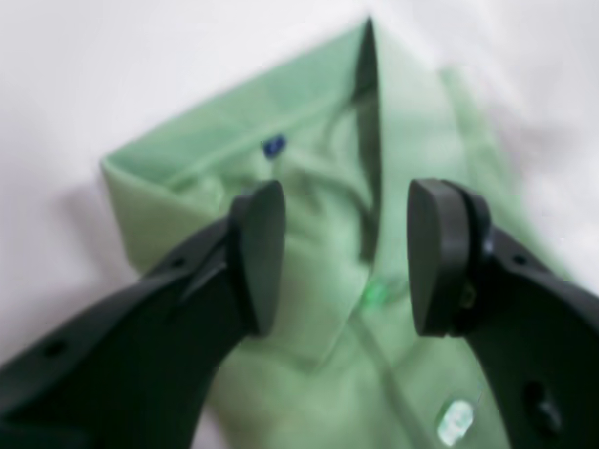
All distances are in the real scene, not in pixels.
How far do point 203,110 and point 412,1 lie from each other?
0.16 meters

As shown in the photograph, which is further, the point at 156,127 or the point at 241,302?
the point at 156,127

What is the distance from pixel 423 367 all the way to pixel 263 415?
0.308ft

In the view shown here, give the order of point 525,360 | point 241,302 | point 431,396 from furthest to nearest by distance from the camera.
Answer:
point 431,396
point 241,302
point 525,360

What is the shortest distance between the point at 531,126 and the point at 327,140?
13.4 centimetres

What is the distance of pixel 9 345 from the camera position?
9.83 inches

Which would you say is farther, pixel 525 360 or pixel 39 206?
pixel 39 206

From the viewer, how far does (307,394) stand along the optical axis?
8.20 inches

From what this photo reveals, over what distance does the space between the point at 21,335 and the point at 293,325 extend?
0.555ft

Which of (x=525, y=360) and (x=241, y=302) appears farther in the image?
(x=241, y=302)

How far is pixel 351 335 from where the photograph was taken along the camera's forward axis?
0.21 metres

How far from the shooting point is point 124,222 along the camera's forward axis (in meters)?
0.25

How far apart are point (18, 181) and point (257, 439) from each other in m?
0.23

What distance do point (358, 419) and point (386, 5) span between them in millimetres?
270

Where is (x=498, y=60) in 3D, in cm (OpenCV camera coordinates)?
(13.5, -11.1, 23.0)

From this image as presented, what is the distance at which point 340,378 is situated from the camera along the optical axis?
20.7 cm

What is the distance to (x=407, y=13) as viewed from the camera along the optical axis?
0.25 m

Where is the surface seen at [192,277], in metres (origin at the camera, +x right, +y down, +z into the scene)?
(-0.022, 0.011, 0.083)

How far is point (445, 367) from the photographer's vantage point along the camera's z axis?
19.8 cm

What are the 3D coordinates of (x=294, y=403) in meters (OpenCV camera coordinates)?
(-0.002, 0.101, 0.208)

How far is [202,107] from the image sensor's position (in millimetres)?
258

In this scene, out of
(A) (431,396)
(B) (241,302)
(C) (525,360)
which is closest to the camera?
(C) (525,360)

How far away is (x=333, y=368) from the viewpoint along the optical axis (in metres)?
0.21
